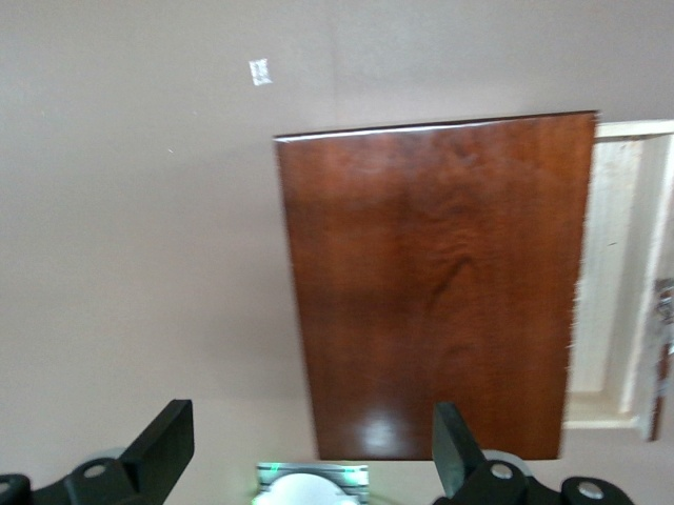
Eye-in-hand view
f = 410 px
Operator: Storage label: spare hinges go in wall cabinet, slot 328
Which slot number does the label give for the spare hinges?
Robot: The label says the spare hinges go in slot 328.
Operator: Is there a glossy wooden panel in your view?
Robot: Yes, a glossy reddish-brown wooden panel is in view.
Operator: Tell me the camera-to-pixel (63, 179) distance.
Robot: 58.7 centimetres
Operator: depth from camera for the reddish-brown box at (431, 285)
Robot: 36.6 centimetres
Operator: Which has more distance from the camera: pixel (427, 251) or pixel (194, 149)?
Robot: pixel (194, 149)
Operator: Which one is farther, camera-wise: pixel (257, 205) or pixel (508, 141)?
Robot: pixel (257, 205)
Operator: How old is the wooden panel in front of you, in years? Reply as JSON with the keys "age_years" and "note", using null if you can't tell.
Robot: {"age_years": null, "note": "The panel's age can't be told from the photo."}
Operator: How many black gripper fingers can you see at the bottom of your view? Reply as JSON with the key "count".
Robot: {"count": 2}
